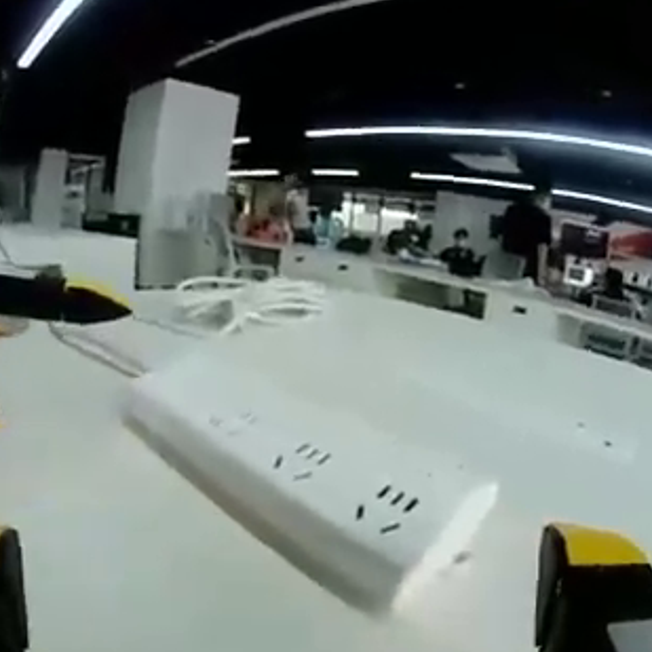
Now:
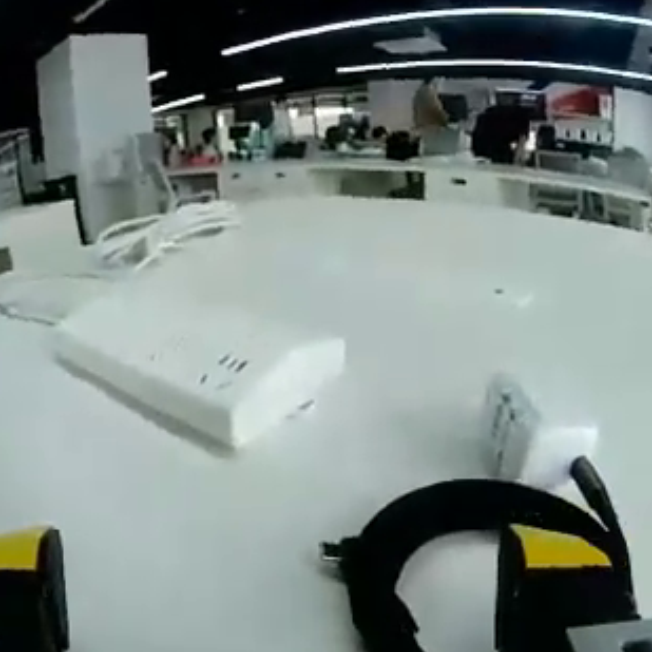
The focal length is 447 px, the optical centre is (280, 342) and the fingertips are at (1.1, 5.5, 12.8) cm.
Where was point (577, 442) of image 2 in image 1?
out of view
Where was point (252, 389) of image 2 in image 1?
[432, 543]
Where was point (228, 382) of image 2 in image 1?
[395, 525]
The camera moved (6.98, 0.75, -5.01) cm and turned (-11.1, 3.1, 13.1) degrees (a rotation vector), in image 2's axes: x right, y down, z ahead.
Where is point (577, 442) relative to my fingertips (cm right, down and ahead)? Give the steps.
Same point in image 1: out of view, so can't triangulate
Depth by eye ≈ 13.6 cm
Right of the camera ≈ 11.0 cm
Down from the camera ≈ 3.7 cm
Offset = (right, down, depth) - fingertips = (11.0, 3.7, 13.6) - (1.1, 5.5, 12.8) = (9.9, -1.8, 0.8) cm
If I closed now, would that point be between the fingertips? no
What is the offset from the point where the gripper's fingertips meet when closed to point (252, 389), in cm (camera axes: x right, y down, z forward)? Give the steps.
Same point in image 1: (432, 543)
Lens distortion: too large to triangulate
Depth by eye ≈ 20.4 cm
Right of the camera = (x - centre x) · depth / focal length = (252 - 280) · 20.4 / 447 = -1.3 cm
Down from the camera = (y - centre y) · depth / focal length = (389 - 342) · 20.4 / 447 = 2.1 cm
Offset = (right, down, depth) - fingertips = (-1.3, 2.1, 20.4) - (1.1, 5.5, 12.8) = (-2.4, -3.4, 7.6) cm
If I closed now, would that point be between the fingertips? no
